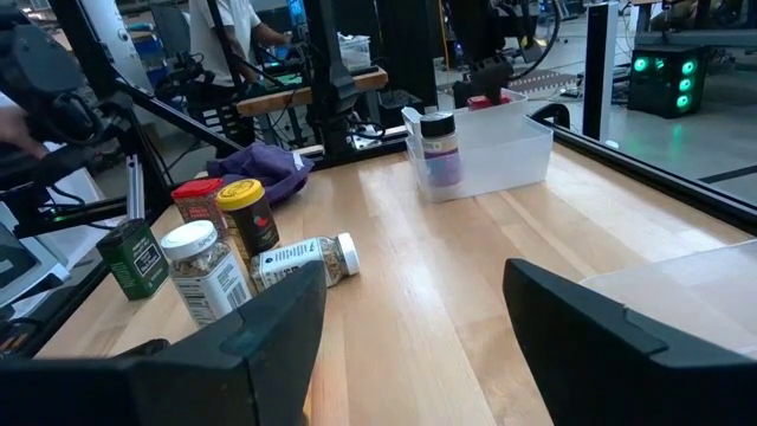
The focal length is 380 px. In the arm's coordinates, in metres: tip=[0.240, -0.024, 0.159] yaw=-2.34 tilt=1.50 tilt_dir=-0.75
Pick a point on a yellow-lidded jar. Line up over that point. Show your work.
Yellow-lidded jar: pixel (240, 199)
Where the gripper would land: below the image
Gap right in the image ≈ -0.170 m
Gap up in the image ≈ 0.272 m
Image right, in the arm's axes = (cos(yaw), sin(yaw)) = (cos(-2.34), sin(-2.34)) = (-0.696, -0.718)
Image up, in the arm's axes = (-sin(yaw), cos(yaw)) = (0.718, -0.696)
Move = gap right * image right + gap up * image up = -0.170 * (-0.696, -0.718) + 0.272 * (0.718, -0.696) = (0.314, -0.067) m
Target = tip + move = (0.240, -0.024) + (0.314, -0.067) = (0.554, -0.091) m
Distance to move = sqrt(0.314^2 + (-0.067)^2) = 0.321 m
Lined up before moving (within 0.02 m)? 0.321 >= 0.02, so no
